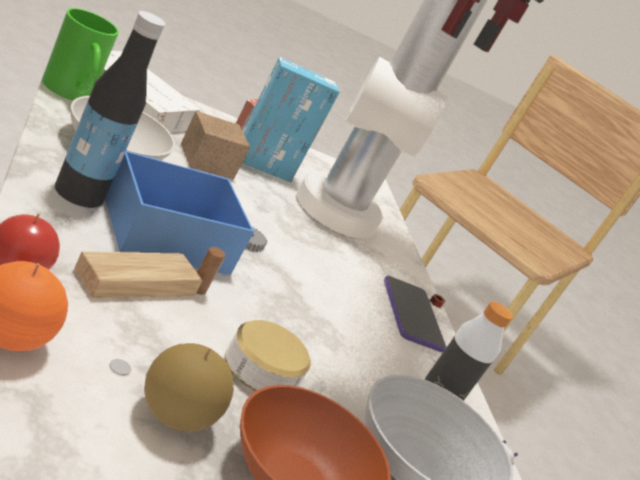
The cylinder at (209, 268) lies at roughly 93 cm from the camera.
The box at (287, 119) lies at roughly 128 cm from the camera.
The can at (267, 355) lies at roughly 85 cm from the camera.
The mug at (79, 53) lies at roughly 117 cm from the camera.
The surface at (156, 221) lies at roughly 93 cm from the camera.
The surface at (167, 126) lies at roughly 126 cm from the camera.
Of the surface at (465, 261) and the surface at (214, 455), the camera is farther from the surface at (465, 261).
The actual distance between the mug at (79, 53) and the box at (287, 119) is close to 31 cm.
